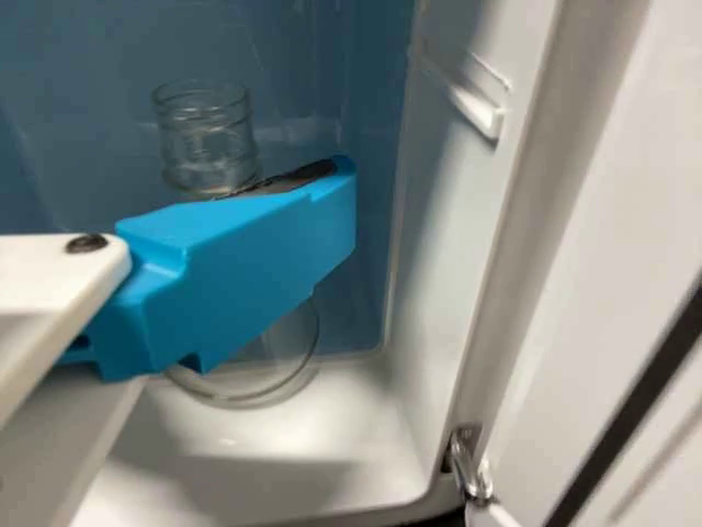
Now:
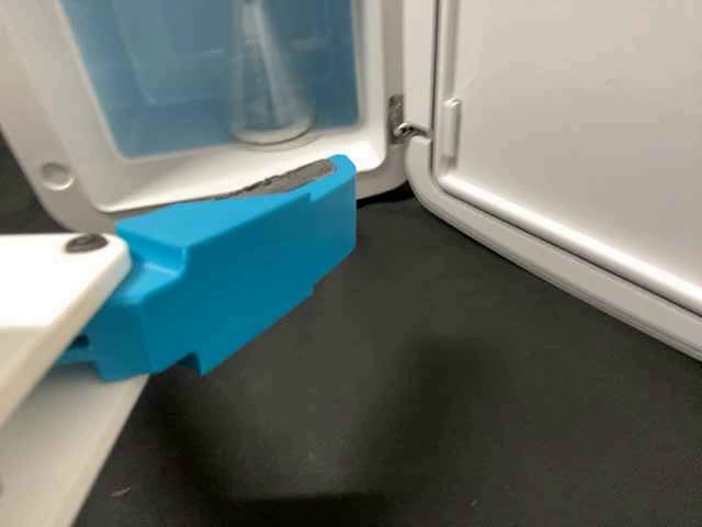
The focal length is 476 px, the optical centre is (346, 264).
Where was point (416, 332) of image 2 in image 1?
out of view
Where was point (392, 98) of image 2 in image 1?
[462, 426]
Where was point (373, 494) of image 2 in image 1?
out of view
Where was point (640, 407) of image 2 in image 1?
out of view
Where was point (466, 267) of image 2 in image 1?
out of view
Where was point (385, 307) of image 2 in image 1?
out of view
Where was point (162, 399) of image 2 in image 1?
out of view
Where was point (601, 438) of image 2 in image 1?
out of view
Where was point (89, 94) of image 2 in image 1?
out of view
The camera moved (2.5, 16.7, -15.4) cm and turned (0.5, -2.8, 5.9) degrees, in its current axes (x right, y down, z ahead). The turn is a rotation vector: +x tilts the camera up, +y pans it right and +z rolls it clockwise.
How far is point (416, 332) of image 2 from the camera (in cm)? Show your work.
Match in image 1: out of view, so can't triangulate
Estimated depth ≈ 26.1 cm
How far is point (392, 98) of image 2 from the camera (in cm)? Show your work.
Match in image 1: (462, 426)
Lens distortion: small
With the camera's turn undone = (462, 426) rotated by (-0.5, 2.8, -5.9) degrees = (504, 419)
Disparity in y = 419 - 98 = 321 px
Pixels from centre = 419 - 264 = 155 px
Depth = (focal length · move down - pixels from centre · move ahead) / disparity = (476 · 16.7 - 155 · (-15.4)) / 321 = (7949.2 - (-2387)) / 321 = 10336.2 / 321 = 32.2 cm
